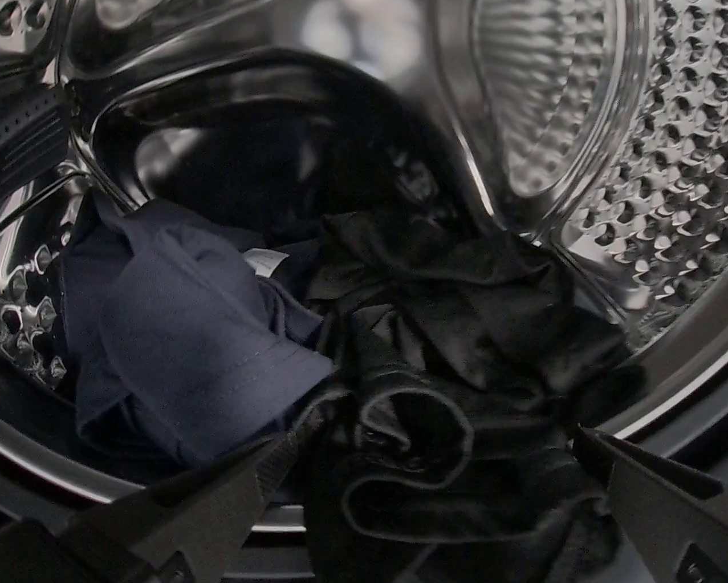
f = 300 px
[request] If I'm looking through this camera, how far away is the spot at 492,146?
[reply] It's roughly 20.5 centimeters from the lens.
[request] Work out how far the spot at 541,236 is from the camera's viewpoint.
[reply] I'd say 26.5 centimeters.
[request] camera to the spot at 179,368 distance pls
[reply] About 7.7 centimeters.
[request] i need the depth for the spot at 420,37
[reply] The depth is 14.5 centimeters.
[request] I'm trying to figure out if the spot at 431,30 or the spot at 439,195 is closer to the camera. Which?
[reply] Should be the spot at 431,30.
